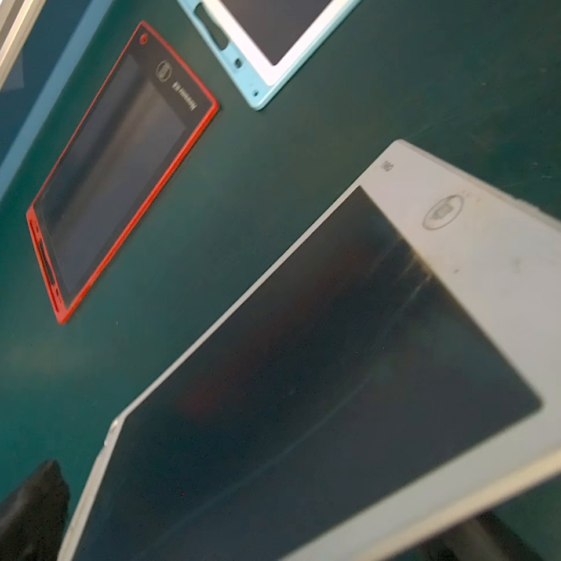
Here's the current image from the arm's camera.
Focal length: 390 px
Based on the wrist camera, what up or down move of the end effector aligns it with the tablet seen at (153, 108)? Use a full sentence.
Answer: For the arm to point straight at the tablet seen at (153, 108), its up/down shift in the gripper's own frame is 3.7 centimetres up.
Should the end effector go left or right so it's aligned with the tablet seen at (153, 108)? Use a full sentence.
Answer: Relative to the end effector, the tablet seen at (153, 108) falls on the left.
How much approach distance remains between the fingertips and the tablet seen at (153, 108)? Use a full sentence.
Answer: Moving straight along its axis, the tool tip reaches the level of the tablet seen at (153, 108) after 26.2 centimetres.
